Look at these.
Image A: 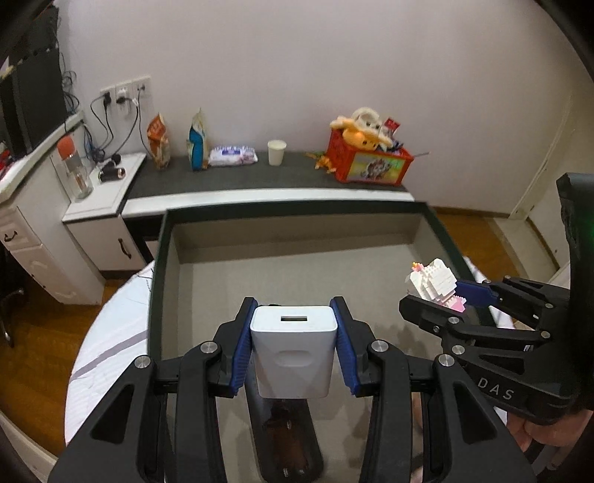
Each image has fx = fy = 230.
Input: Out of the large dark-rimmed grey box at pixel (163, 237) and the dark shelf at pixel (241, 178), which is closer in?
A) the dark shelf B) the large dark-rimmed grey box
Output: B)
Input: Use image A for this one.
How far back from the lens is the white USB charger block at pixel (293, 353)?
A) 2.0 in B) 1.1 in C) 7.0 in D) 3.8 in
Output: D)
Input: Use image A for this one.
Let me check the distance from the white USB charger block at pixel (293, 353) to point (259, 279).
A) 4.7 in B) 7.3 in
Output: A)
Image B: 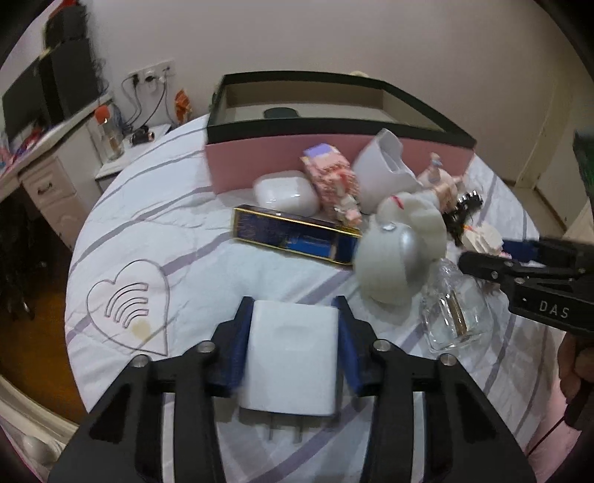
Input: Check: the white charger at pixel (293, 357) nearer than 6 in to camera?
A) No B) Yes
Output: B)
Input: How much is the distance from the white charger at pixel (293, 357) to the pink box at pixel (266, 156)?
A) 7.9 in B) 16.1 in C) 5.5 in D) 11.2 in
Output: C)
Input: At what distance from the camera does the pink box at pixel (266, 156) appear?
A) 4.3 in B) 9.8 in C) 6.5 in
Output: C)
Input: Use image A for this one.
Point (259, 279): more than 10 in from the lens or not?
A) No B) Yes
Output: A)
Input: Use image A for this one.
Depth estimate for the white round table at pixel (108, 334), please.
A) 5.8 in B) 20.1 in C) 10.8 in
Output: A)
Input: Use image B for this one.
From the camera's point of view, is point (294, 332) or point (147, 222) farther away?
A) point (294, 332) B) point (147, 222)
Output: B)
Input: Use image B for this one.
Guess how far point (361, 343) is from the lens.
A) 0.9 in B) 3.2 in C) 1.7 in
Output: B)
